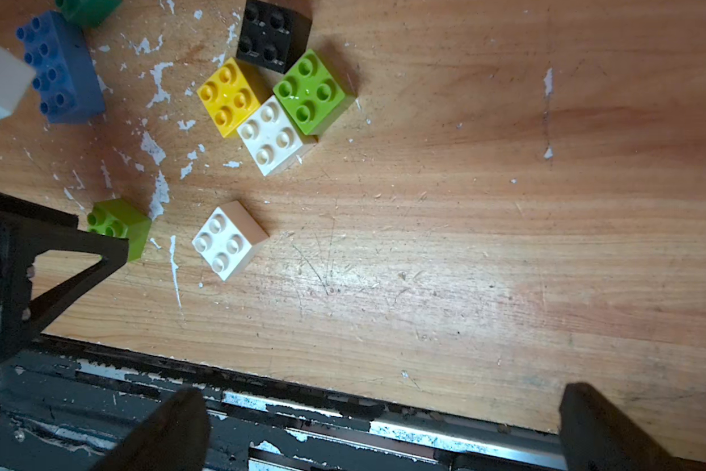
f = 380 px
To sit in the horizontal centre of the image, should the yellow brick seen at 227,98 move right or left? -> Right.
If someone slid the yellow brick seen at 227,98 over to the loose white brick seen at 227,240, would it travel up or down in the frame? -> Down.
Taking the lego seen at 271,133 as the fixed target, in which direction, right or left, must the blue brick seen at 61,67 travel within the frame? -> Right.
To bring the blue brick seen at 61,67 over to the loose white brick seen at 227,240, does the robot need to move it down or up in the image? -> Down.
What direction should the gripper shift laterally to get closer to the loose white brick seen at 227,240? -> Left.
